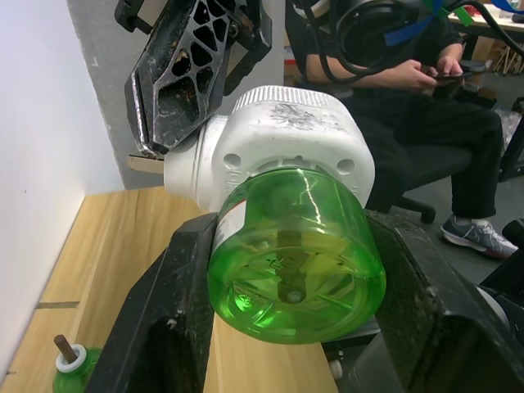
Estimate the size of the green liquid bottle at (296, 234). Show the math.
Actual size ≈ 4.6 cm
Opposite edges: (296, 169), (296, 343)
Apparent size = 343 − 169 = 174 px
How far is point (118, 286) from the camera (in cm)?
37.5
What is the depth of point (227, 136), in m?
0.10
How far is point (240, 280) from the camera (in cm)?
7.6
